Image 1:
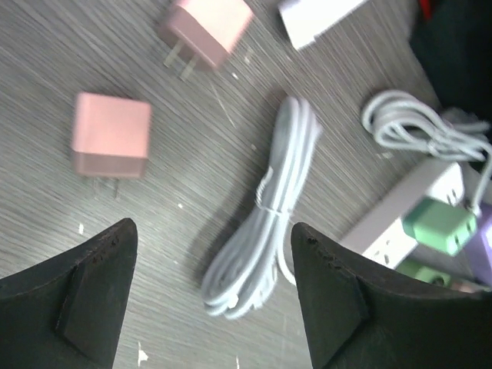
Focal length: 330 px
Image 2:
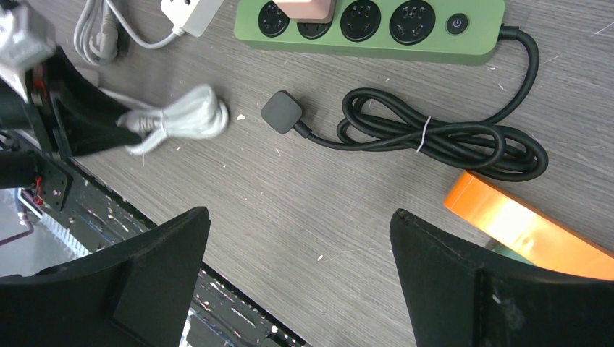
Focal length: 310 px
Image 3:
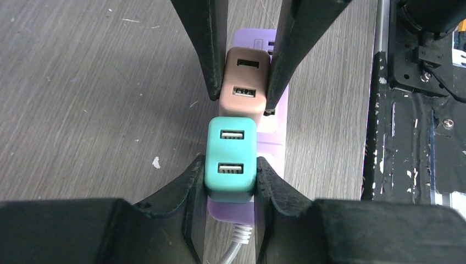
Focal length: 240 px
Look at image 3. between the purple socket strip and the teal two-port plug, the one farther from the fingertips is the purple socket strip.
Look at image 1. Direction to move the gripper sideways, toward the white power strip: right.
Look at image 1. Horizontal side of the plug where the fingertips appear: left
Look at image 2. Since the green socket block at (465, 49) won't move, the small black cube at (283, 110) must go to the right in the image to meet it.
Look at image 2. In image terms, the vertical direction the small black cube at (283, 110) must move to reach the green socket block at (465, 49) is up.
